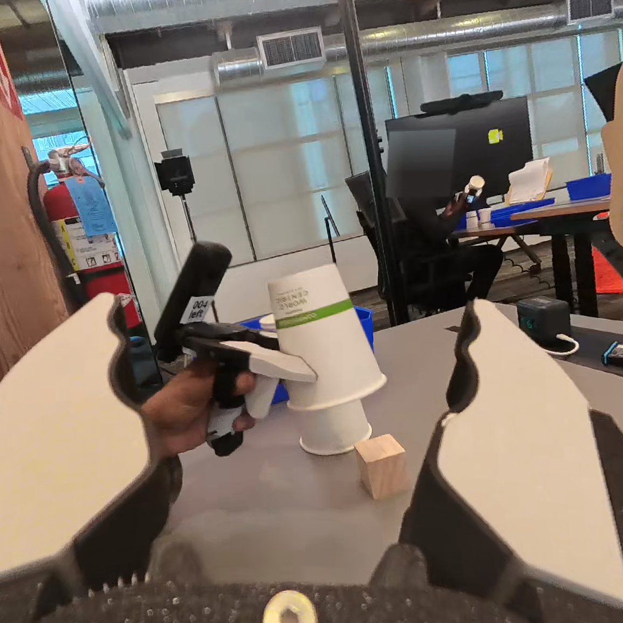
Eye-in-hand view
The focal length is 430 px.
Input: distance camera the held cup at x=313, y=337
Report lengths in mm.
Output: 348 mm.
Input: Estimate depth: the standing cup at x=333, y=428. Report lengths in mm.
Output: Looks like 486 mm.
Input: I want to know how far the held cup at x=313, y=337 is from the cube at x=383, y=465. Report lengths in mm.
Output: I get 141 mm.
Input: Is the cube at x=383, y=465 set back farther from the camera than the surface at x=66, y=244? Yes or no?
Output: No.
